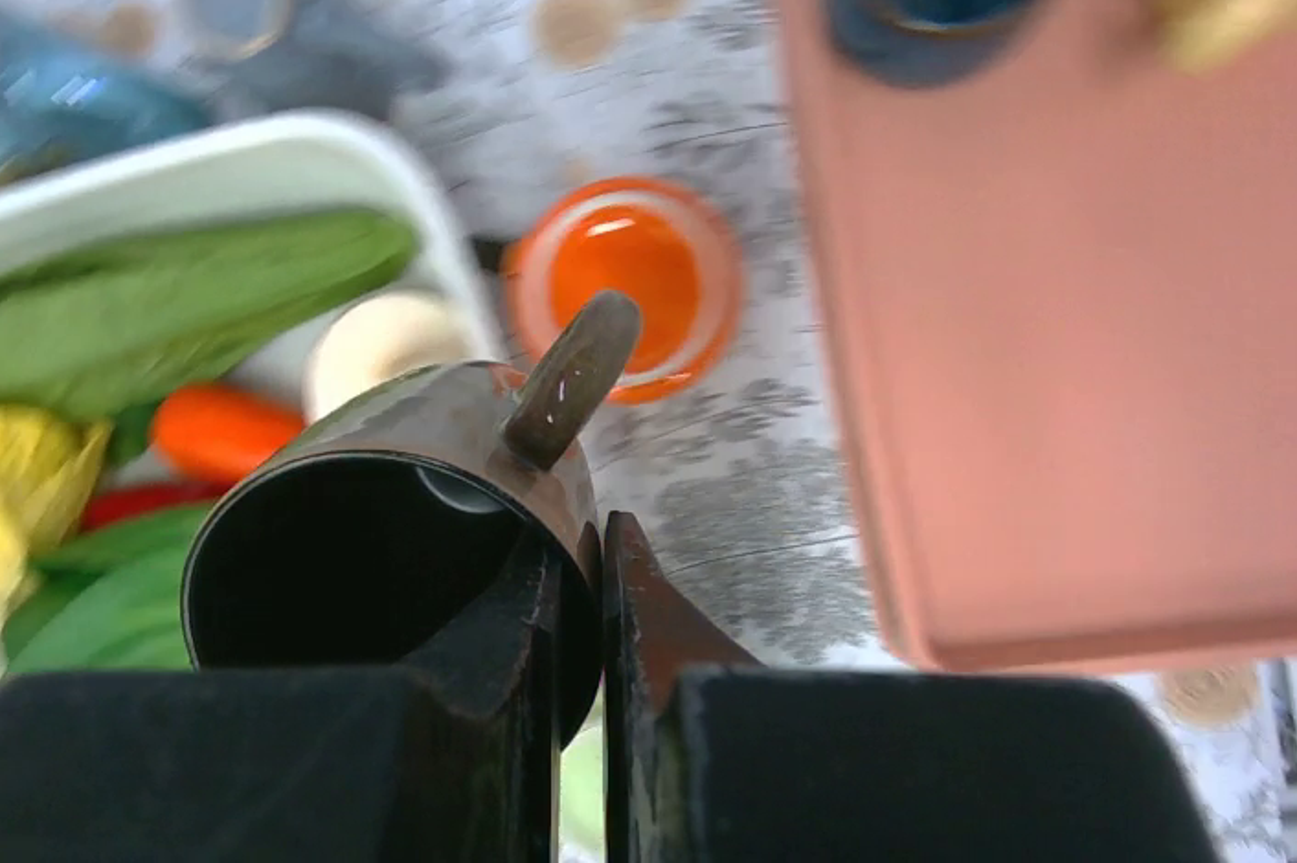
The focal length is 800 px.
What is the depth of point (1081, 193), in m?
0.328
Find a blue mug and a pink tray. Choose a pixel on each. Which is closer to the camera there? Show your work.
Blue mug: at (919, 32), depth ≈ 26.9 cm
Pink tray: at (1086, 210), depth ≈ 32.8 cm
Comparison: 26.9 < 32.8
Closer: blue mug
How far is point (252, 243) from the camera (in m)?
0.340
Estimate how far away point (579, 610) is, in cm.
10.1
